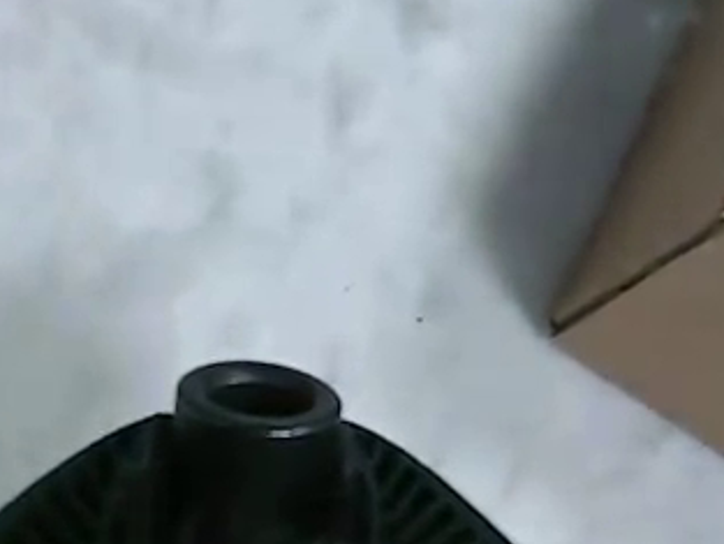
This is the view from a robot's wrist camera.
1. Depth check: which is nearer the camera, the surface at (528, 1) or the surface at (299, 200)?
(1) the surface at (528, 1) (2) the surface at (299, 200)
2
2. Let me know the depth of the surface at (396, 54).
(1) 11.6 cm (2) 21.0 cm
2
3. Estimate depth: the surface at (477, 267).
(1) 11.4 cm (2) 6.6 cm (3) 33.8 cm (4) 19.6 cm
4
4. Work out how far the surface at (667, 72) is from the camera's viewpoint.
(1) 22.9 cm (2) 37.7 cm
1
5. What distance is there between the surface at (334, 137) and the surface at (667, 72)?
(1) 11.8 cm (2) 7.9 cm
2
6. What is the Euclidean distance between the surface at (299, 200) and the surface at (528, 1)?
(1) 7.5 cm (2) 15.5 cm
1
7. Quick one: depth of the surface at (334, 137)?
(1) 58.9 cm (2) 40.9 cm (3) 28.4 cm (4) 19.8 cm
4
